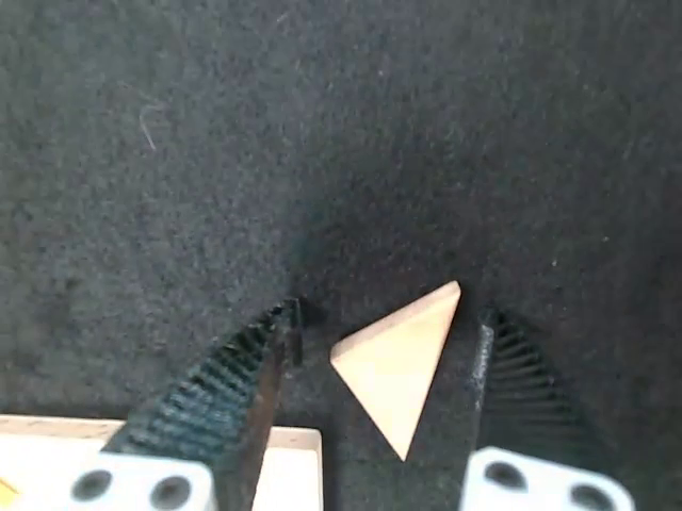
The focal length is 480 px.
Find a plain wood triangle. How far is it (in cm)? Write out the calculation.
Location: (396, 357)
Edges: (340, 340), (434, 372)
Size in the image = sqrt((434 - 340)**2 + (372 - 340)**2) = 99 px
Physical size ~ 2.5 cm
Distance from the camera = focal length * physical size / size in the image = 480 * 2.5 / 99 = 12.1 cm
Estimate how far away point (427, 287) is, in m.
0.117
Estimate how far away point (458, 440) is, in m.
0.132
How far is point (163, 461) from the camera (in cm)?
7.7
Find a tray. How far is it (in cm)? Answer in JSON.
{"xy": [301, 455], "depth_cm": 13.5}
